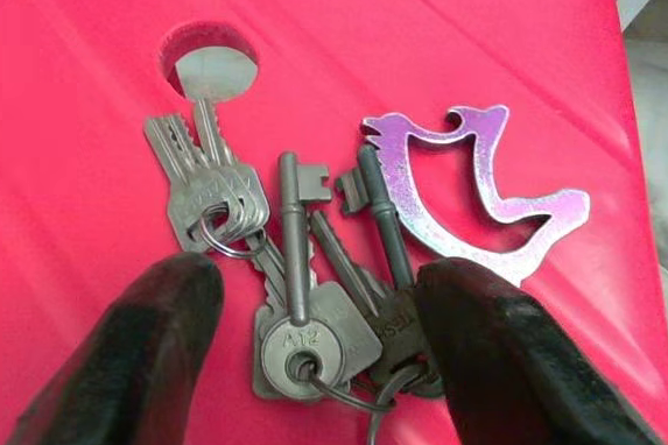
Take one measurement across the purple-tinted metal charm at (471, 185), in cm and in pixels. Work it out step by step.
Physical size ≈ 5.1 cm
Opposite edges: (411, 120), (541, 259)
Size in pixels = √((541 - 411)² + (259 - 120)²) = 190 px
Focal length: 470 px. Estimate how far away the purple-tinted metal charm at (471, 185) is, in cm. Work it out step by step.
Depth = focal length · physical size / size in pixels = 470 · 5.1 / 190 = 12.6 cm
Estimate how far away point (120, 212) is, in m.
0.128
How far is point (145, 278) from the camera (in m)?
0.082
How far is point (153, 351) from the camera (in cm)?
6.4
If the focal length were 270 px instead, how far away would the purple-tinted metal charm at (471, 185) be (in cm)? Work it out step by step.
Depth = focal length · physical size / size in pixels = 270 · 5.1 / 190 = 7.2 cm
